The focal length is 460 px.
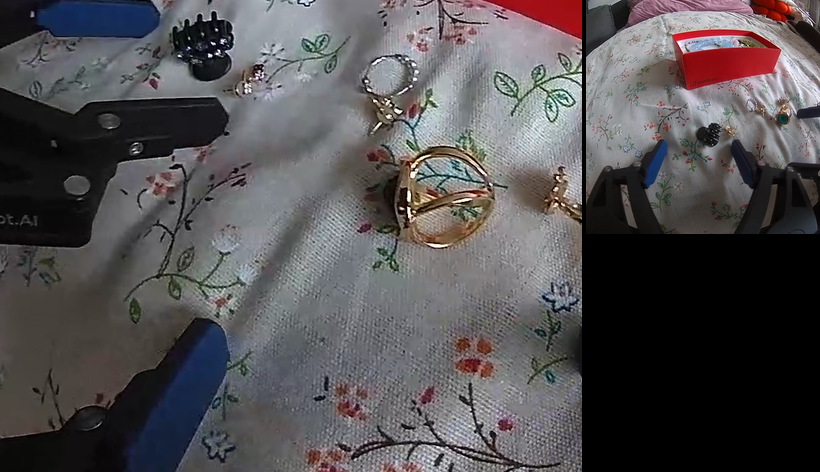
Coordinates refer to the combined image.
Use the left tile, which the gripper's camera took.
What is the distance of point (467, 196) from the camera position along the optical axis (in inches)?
4.62

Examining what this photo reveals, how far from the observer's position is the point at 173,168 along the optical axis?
0.155 m

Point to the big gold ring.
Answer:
(443, 204)

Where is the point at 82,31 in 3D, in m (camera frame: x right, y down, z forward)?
(-0.099, -0.086, 0.177)

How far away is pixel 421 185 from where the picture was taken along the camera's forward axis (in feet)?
0.413

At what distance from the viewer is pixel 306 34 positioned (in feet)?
0.535

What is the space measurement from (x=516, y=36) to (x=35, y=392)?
0.678 ft

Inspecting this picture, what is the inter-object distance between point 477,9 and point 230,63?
0.095 metres

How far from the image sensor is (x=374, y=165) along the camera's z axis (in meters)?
0.132

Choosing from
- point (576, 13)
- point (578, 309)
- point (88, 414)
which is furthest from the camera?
point (576, 13)

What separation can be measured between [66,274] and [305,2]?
0.139 metres

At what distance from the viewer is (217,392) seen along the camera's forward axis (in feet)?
0.382

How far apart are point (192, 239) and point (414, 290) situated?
6.7 cm

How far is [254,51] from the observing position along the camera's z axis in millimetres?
167

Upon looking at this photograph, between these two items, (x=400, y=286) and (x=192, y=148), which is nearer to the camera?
(x=400, y=286)

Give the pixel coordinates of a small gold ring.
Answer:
[562, 205]

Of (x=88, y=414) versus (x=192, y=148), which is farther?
(x=192, y=148)

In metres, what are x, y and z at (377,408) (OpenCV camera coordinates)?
(0.019, 0.042, 0.104)

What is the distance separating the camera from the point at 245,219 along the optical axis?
0.447ft
